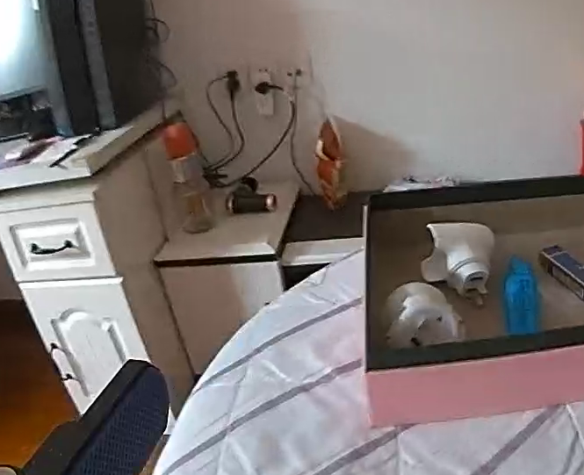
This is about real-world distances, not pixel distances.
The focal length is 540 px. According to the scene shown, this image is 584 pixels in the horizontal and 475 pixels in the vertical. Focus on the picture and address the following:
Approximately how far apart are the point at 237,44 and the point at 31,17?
57.4 cm

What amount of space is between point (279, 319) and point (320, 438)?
0.450 ft

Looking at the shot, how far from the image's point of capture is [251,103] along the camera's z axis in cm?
138.9

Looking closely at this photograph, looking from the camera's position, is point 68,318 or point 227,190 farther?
point 227,190

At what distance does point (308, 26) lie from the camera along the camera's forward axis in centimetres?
129.1

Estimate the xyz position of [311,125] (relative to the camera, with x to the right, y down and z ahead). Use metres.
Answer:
(0.047, -0.291, 1.399)

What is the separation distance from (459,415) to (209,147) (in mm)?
1256

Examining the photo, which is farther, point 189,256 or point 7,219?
point 189,256

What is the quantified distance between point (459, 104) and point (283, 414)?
1169mm

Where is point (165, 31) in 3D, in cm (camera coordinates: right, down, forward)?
(-35.3, -54.0, 134.9)

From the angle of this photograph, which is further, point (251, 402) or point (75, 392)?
point (75, 392)

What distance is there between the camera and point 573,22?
1.170 m

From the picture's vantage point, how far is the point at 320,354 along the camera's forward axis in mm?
380

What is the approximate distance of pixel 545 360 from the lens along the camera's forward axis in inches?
10.90

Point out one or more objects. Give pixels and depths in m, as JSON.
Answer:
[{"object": "blue highlighter", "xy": [521, 298], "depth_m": 0.368}, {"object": "pink-walled tray", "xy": [558, 377], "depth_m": 0.281}, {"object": "white plug adapter", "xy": [462, 249], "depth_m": 0.398}, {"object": "dark blue box", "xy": [576, 267], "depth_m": 0.385}]

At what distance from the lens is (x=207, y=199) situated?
1.270 m

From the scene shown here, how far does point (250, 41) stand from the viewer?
1.329 meters

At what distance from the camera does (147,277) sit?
3.866 ft
